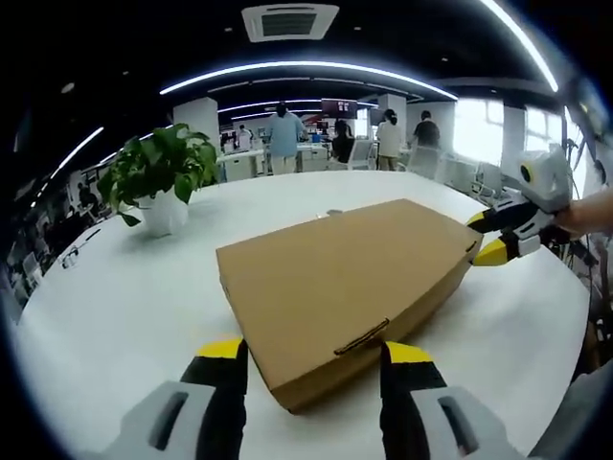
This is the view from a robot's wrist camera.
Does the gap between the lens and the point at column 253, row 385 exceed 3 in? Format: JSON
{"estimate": true}
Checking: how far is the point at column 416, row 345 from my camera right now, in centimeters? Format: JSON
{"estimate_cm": 18.5}
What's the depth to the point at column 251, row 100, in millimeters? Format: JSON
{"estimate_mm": 4707}
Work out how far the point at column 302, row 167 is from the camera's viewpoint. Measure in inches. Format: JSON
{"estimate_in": 112.0}
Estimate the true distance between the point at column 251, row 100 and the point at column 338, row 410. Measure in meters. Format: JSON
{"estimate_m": 6.915}
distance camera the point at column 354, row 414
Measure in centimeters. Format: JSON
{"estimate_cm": 13.0}
